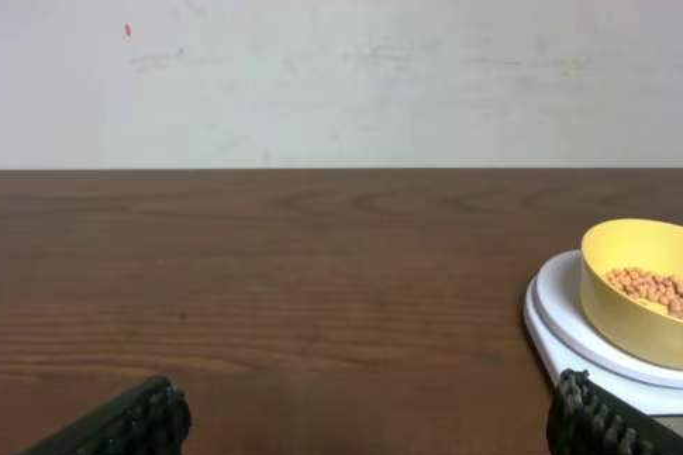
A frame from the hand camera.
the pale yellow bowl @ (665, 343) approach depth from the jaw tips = 14.1 centimetres.
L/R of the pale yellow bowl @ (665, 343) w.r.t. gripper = Right.
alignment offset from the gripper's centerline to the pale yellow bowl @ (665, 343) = Right 17.1 centimetres; down 9.6 centimetres.
